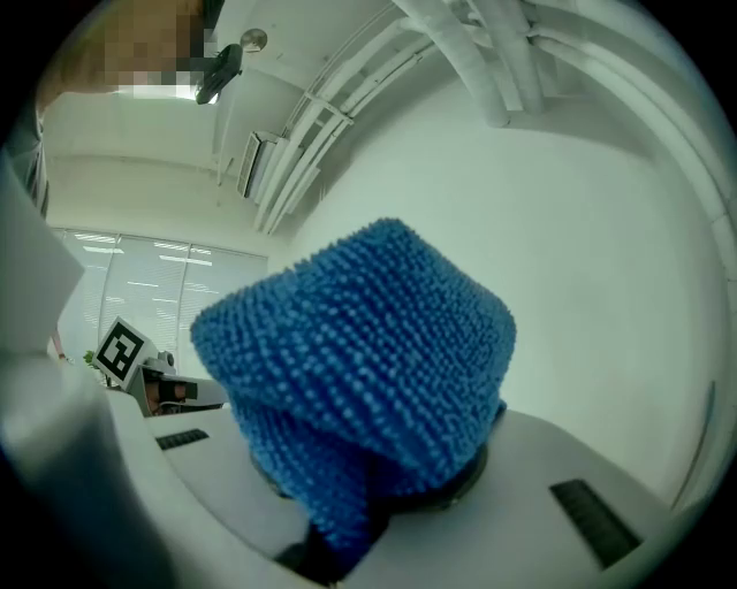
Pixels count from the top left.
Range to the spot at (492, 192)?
2 feet, roughly.
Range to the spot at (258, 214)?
6 feet, roughly.
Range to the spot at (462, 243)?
2 feet, roughly.
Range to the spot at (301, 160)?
4 feet, roughly.
